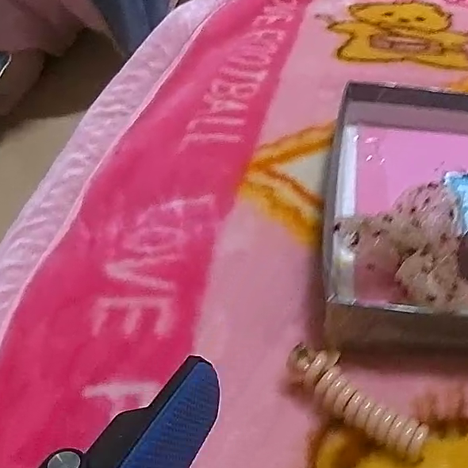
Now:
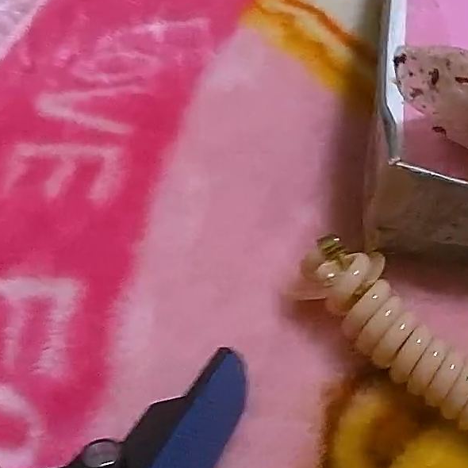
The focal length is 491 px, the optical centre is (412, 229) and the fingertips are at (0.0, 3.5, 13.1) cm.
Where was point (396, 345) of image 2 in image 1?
[343, 404]
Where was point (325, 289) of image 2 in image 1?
[302, 375]
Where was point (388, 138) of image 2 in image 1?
[330, 282]
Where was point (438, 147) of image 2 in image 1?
[370, 278]
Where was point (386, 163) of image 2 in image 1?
[328, 299]
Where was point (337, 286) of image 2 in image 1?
[308, 372]
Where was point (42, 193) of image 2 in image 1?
[121, 330]
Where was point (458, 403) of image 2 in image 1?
[382, 436]
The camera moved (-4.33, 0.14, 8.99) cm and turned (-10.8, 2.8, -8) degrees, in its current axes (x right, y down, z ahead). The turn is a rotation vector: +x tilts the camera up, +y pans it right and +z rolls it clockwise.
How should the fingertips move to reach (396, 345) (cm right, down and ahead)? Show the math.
Match in image 1: (343, 404)
Lens distortion: too large to triangulate
Estimated depth ~ 12.3 cm
Right of the camera = (x - centre x) * depth / focal length = (396 - 412) * 12.3 / 491 = -0.4 cm
Down from the camera = (y - centre y) * depth / focal length = (345 - 229) * 12.3 / 491 = 2.9 cm
Offset = (right, down, depth) - fingertips = (-0.4, 2.9, 12.3) - (0.0, 3.5, 13.1) = (-0.4, -0.6, -0.8) cm
Between the fingers? yes
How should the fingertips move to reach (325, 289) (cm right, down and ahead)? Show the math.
Match in image 1: (302, 375)
Lens distortion: too large to triangulate
Estimated depth ~ 12.7 cm
Right of the camera = (x - centre x) * depth / focal length = (325 - 412) * 12.7 / 491 = -2.3 cm
Down from the camera = (y - centre y) * depth / focal length = (289 - 229) * 12.7 / 491 = 1.6 cm
Offset = (right, down, depth) - fingertips = (-2.3, 1.6, 12.7) - (0.0, 3.5, 13.1) = (-2.3, -1.9, -0.4) cm
Between the fingers? no
